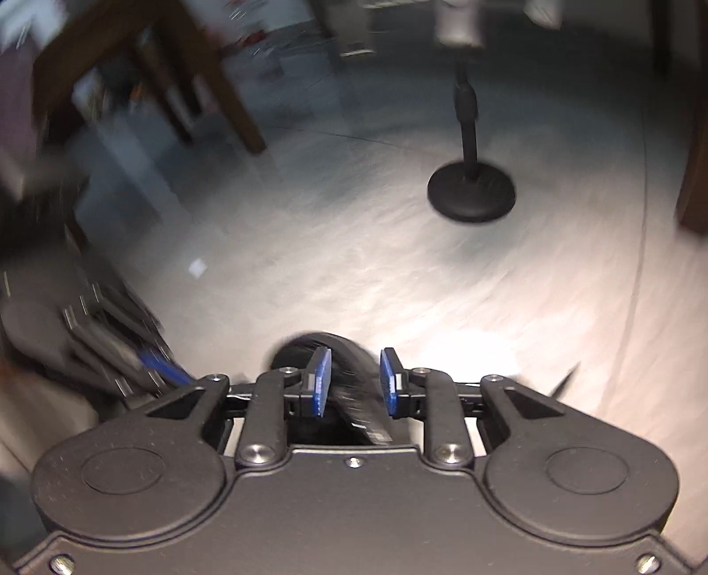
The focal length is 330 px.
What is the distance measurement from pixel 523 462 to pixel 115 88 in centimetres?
372.4

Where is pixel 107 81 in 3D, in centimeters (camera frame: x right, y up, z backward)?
(-253.3, 203.7, -215.1)

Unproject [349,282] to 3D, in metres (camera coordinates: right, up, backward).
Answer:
(-0.008, 0.000, -0.362)

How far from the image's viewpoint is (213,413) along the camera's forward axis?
72 millimetres

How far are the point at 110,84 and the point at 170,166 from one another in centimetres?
298.9

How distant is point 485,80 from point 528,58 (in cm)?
23.2

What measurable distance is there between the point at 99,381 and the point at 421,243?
1.088 feet

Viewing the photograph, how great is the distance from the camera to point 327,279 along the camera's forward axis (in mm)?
371

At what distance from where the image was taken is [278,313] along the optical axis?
0.360 meters

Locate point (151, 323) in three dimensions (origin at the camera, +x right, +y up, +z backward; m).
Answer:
(-0.136, -0.028, -0.188)

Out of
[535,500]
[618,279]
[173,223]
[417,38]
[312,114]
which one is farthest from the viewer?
[417,38]

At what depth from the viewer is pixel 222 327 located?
367 millimetres

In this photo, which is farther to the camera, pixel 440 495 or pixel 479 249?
pixel 479 249

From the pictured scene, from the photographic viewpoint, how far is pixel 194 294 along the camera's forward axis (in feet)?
1.350

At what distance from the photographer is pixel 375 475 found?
5.1 cm

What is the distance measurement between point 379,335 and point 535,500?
281 mm

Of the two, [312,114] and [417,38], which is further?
[417,38]

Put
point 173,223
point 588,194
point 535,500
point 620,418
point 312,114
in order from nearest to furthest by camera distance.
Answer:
point 535,500, point 620,418, point 588,194, point 173,223, point 312,114

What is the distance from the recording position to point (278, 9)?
3.934 feet

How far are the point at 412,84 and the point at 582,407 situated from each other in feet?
2.248

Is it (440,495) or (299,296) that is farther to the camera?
(299,296)

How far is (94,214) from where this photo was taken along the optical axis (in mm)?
717

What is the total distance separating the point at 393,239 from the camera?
382 millimetres
